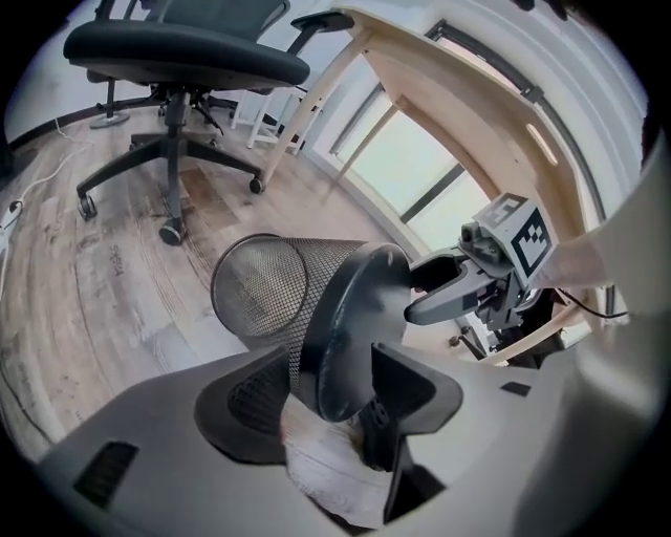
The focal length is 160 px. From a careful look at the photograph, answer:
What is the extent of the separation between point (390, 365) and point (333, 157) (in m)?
1.600

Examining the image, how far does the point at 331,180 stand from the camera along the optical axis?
3.705 feet

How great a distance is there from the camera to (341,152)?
1.336 metres

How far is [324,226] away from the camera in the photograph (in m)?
0.725

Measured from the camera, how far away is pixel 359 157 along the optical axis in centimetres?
126.2

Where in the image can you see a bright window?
(405, 158)

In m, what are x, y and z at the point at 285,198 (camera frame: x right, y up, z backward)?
(-0.213, 0.322, -0.682)

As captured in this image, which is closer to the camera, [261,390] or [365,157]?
[261,390]

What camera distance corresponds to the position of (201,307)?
29.1cm

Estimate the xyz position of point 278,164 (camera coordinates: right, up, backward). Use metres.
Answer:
(-0.329, 0.643, -0.845)

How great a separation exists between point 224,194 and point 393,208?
4.191ft

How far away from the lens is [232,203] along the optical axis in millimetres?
495

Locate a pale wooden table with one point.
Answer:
(420, 64)

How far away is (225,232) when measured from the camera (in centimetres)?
42.5

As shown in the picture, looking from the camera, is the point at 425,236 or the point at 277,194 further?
the point at 425,236

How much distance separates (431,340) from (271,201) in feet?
3.374

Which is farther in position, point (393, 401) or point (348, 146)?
point (348, 146)

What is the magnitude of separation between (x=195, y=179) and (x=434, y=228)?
1.605 metres

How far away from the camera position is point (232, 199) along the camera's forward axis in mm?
505
